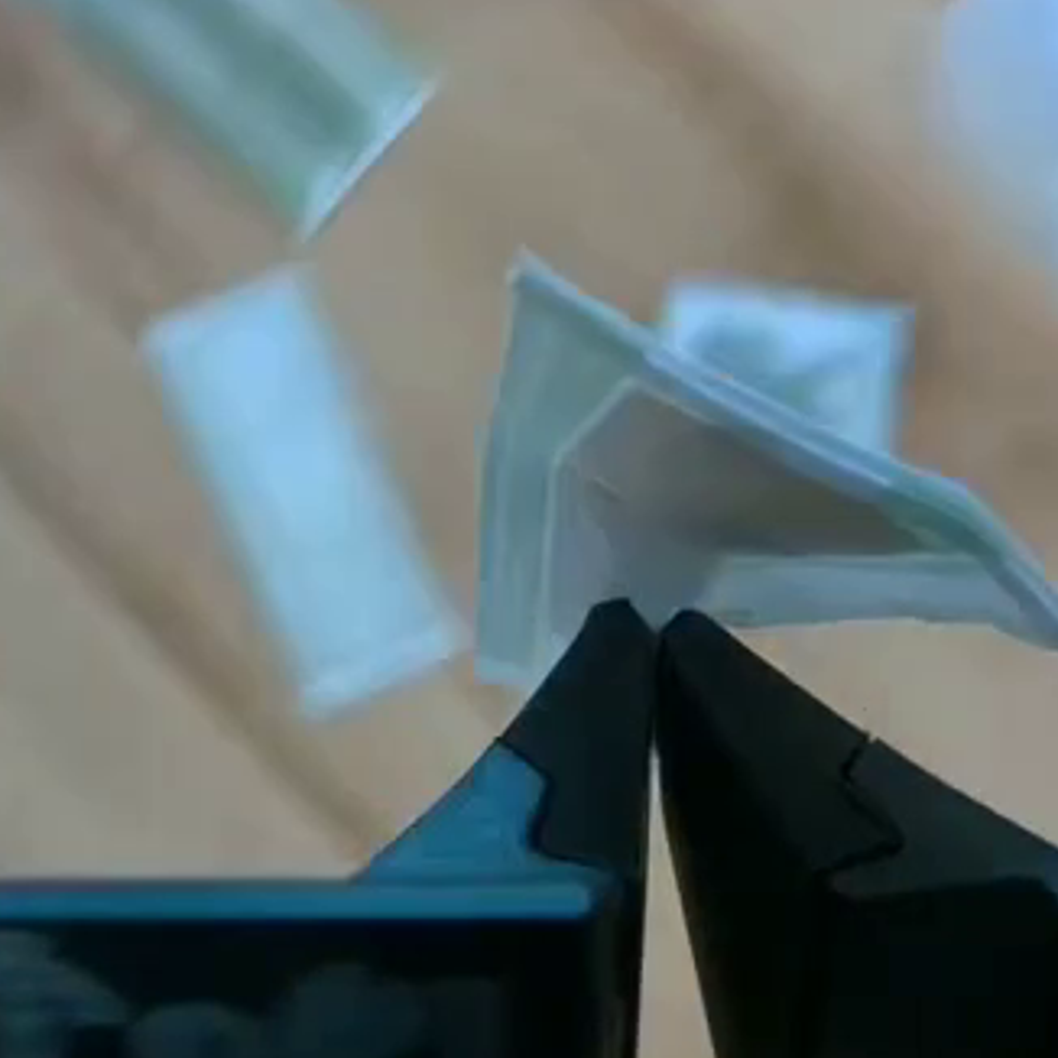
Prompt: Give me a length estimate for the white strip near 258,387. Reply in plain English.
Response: About 3.5 inches, I think.

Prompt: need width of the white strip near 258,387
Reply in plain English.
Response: I'd put it at 1.4 inches.

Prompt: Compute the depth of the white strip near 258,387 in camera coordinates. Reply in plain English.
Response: I'd say 8.8 inches.

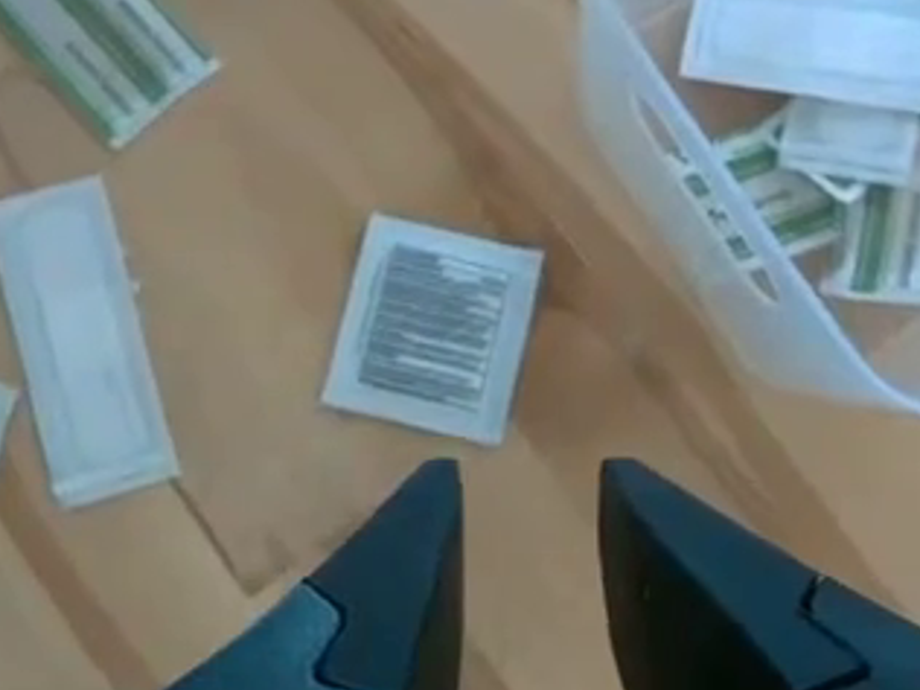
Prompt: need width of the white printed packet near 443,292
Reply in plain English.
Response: I'd put it at 2.0 inches.

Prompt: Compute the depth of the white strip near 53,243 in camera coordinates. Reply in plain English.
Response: I'd say 10.6 inches.

